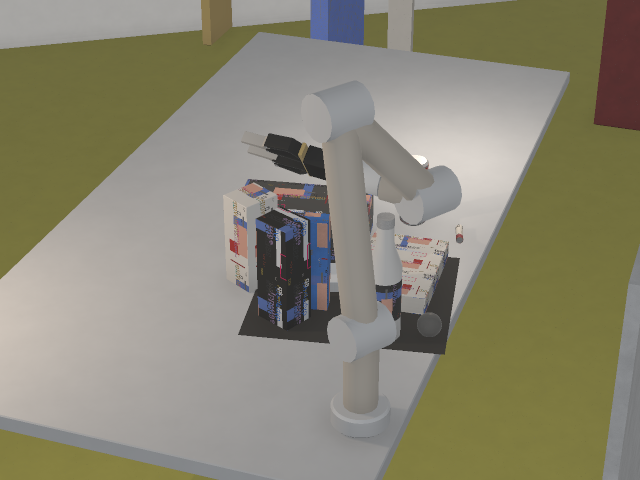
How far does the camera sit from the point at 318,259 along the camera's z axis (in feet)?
7.768

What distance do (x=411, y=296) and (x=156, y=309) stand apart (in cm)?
45.5

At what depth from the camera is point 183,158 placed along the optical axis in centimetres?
294.1

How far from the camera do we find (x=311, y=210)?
2.569 metres

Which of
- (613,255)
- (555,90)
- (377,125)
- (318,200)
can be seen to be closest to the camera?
(377,125)

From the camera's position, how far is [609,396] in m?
3.503

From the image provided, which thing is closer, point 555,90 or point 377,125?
point 377,125

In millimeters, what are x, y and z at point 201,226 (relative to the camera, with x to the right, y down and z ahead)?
(-234, -27, 2683)

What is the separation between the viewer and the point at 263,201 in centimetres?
240.5

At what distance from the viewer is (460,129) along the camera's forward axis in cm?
306.6

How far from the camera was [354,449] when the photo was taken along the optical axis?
208.3cm

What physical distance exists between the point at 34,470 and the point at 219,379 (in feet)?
3.869

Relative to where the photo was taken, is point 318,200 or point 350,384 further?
point 318,200

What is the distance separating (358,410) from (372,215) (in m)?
0.643

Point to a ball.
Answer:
[429,324]

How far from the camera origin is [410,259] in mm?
2505

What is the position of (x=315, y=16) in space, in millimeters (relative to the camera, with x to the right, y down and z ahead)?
(-16, -796, 4837)

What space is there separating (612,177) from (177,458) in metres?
2.815
